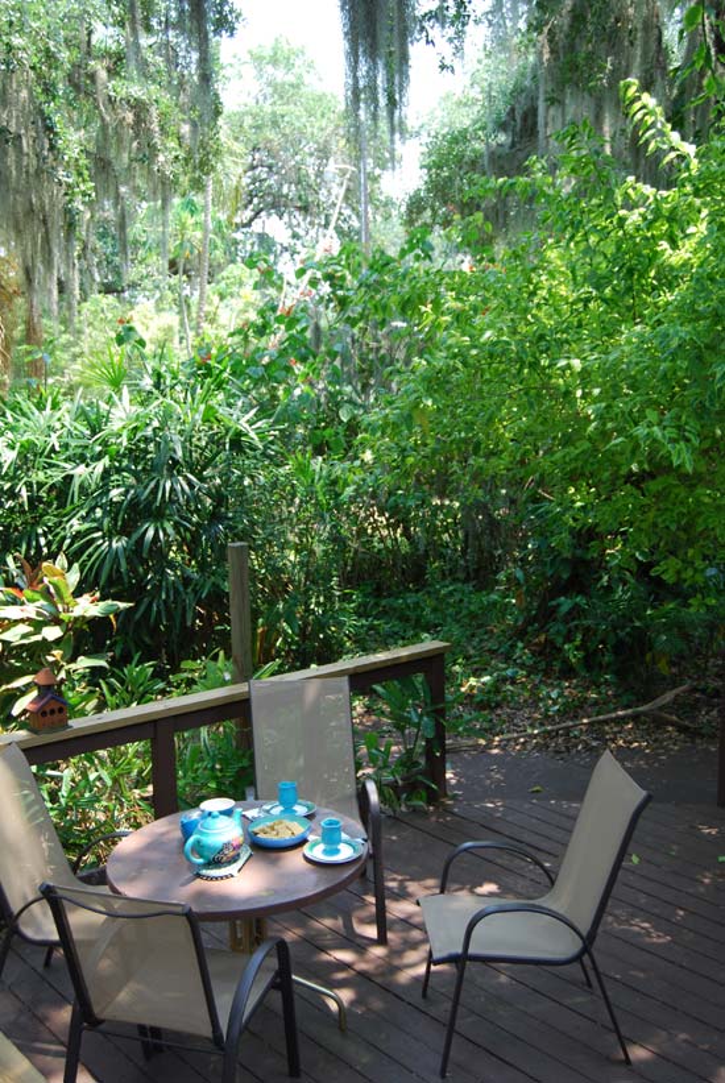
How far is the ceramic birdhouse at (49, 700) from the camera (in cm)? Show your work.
Opposite edges: (42, 669), (49, 732)
Real size: about 21.2 cm
Size in the image = sqrt((49 - 42)^2 + (732 - 669)^2) = 63 px
Focal length: about 950 px
Distance from the camera = focal length * real size / size in the image = 950 * 21.2 / 63 = 319.7 cm
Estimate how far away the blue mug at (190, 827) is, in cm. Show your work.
Opposite edges: (199, 810), (183, 841)
Real size: about 10.2 cm
Size in the image = sqrt((199 - 183)^2 + (841 - 810)^2) = 35 px
Distance from the camera = focal length * real size / size in the image = 950 * 10.2 / 35 = 276.9 cm
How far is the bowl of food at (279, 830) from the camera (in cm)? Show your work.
Opposite edges: (247, 831), (310, 831)
Real size: about 18.8 cm
Size in the image = 310 - 247 = 63 px
Distance from the camera = focal length * real size / size in the image = 950 * 18.8 / 63 = 283.5 cm
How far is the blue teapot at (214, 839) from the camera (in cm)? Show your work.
Opposite edges: (184, 843), (245, 843)
Real size: about 16.9 cm
Size in the image = 245 - 184 = 61 px
Distance from the camera = focal length * real size / size in the image = 950 * 16.9 / 61 = 263.2 cm
